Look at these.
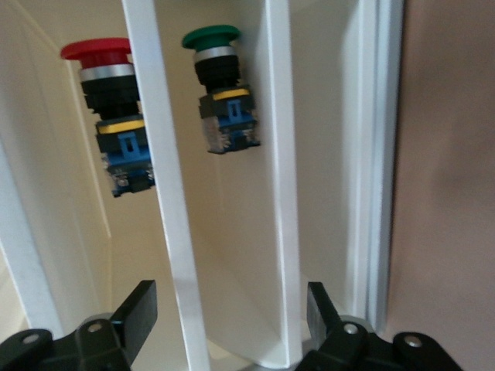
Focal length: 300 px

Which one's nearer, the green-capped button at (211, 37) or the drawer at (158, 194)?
Closer: the drawer
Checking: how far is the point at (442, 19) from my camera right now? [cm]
Maybe 16.5 cm.
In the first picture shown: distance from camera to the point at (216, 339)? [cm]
Approximately 24.6 cm.
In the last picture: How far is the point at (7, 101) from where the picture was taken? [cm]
About 13.0 cm.
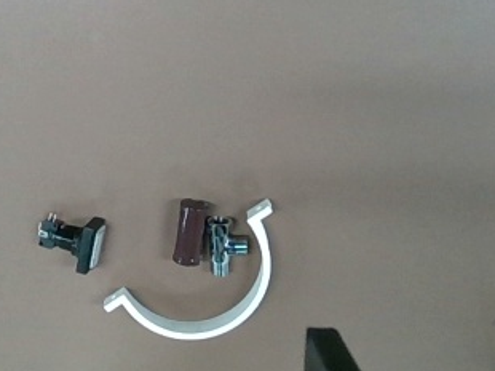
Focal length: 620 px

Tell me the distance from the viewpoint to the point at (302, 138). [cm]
Roughly 61.7 cm.
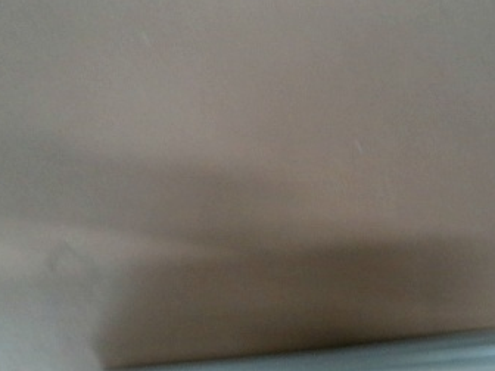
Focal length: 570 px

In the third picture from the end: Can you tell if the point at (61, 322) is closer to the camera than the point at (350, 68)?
Yes.
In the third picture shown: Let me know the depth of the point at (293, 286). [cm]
Roughly 28.3 cm from the viewpoint.
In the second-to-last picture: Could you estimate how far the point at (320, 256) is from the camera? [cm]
It's 65.5 cm away.
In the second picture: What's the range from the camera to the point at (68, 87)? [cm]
Around 58.3 cm.
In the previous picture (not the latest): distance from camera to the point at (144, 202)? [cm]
That's 62.3 cm.
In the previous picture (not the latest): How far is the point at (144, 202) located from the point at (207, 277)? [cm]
Best guess: 10.3 cm.
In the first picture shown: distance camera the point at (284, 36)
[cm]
The camera is 15.4 cm from the point at (284, 36).
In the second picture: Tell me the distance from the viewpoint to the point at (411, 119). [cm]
About 62.1 cm from the camera.
